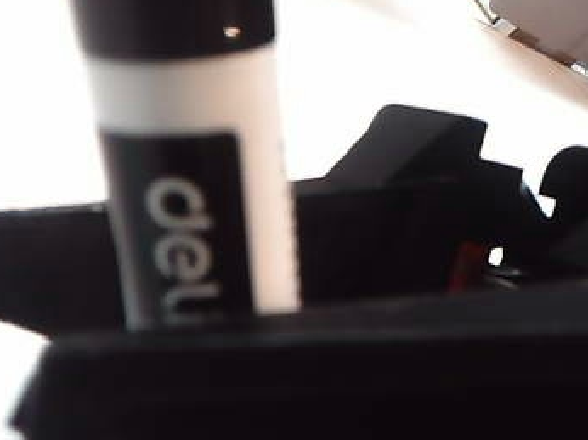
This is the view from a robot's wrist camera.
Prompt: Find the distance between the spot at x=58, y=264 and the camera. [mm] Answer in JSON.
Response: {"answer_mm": 95}

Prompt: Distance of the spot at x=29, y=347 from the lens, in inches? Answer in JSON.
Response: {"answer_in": 9.2}

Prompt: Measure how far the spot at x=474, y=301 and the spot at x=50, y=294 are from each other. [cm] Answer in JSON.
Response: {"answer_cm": 5.6}

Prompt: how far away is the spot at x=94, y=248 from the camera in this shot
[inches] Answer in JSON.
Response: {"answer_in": 3.8}

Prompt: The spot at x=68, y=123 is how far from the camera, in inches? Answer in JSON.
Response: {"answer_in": 12.5}

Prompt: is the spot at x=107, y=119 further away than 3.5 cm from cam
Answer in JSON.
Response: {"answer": true}

